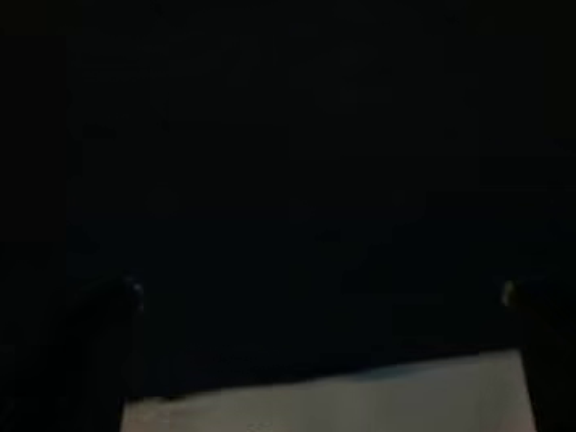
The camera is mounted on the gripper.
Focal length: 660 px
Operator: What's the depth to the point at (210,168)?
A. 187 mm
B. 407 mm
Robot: B.
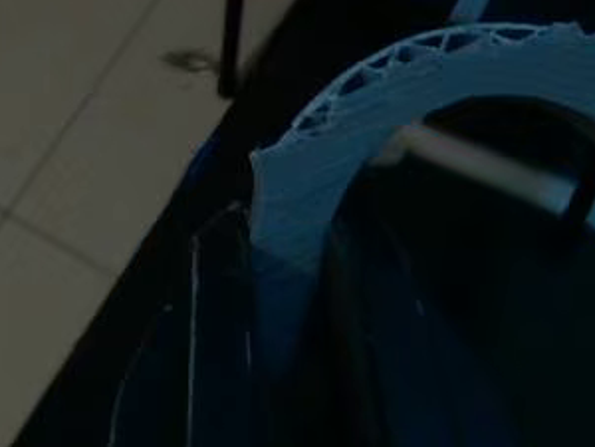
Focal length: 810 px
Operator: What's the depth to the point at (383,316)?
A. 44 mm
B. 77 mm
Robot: B.
